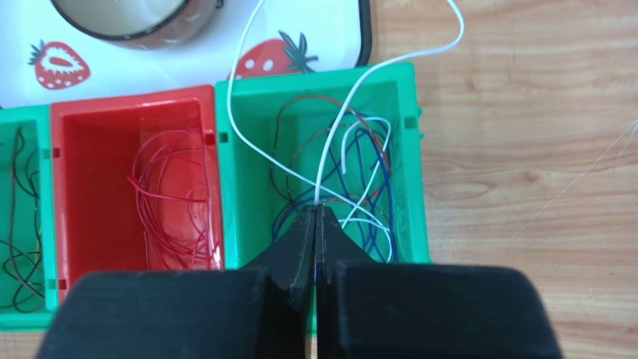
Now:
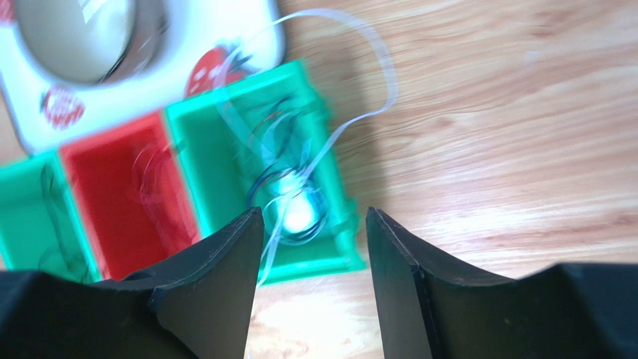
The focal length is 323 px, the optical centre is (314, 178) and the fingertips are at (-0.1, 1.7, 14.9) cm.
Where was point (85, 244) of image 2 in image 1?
[49, 238]
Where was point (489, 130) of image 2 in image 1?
[578, 196]
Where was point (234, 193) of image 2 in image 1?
[266, 211]
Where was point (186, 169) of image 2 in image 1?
[223, 167]
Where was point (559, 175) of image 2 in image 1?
out of view
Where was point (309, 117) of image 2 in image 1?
[411, 133]
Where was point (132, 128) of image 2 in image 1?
[160, 100]
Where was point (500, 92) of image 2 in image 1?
[596, 156]
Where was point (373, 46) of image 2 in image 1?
[462, 77]
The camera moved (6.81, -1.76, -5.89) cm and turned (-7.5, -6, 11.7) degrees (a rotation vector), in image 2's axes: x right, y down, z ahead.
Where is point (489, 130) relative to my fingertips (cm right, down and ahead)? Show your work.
Match in image 1: (578, 196)
Lens distortion: small
With the camera's turn undone = (578, 196) rotated by (7.5, 6, -11.7) degrees = (637, 90)
Parallax in x = 637 - 489 = 148 px
Pixels from centre = 637 - 314 = 323 px
Depth = (focal length * move right - pixels from centre * move ahead) / parallax = (323 * 6.81 - 323 * (-5.89)) / 148 = (2199.63 - (-1902.47)) / 148 = 4102.1 / 148 = 27.7 cm
Right of the camera ≈ 15.2 cm
Down from the camera ≈ -4.2 cm
From the fingertips = (right, down, depth) - fingertips = (15.2, -4.2, 27.7) - (-0.1, 1.7, 14.9) = (15.3, -5.9, 12.8) cm
Between the fingers? no
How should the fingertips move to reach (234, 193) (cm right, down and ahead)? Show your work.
Match in image 1: (266, 211)
Lens distortion: small
With the camera's turn undone = (266, 211) rotated by (7.5, 6, -11.7) degrees = (303, 174)
Parallax in x = 303 - 234 = 69 px
Pixels from centre = 303 - 314 = -11 px
Depth = (focal length * move right - pixels from centre * move ahead) / parallax = (323 * 6.81 - (-11) * (-5.89)) / 69 = (2199.63 - 64.79) / 69 = 2134.84 / 69 = 30.9 cm
Right of the camera = (x - centre x) * depth / focal length = (234 - 314) * 30.9 / 323 = -7.7 cm
Down from the camera = (y - centre y) * depth / focal length = (193 - 178) * 30.9 / 323 = 1.4 cm
From the fingertips = (right, down, depth) - fingertips = (-7.7, 1.4, 30.9) - (-0.1, 1.7, 14.9) = (-7.6, -0.3, 16.0) cm
Between the fingers? no
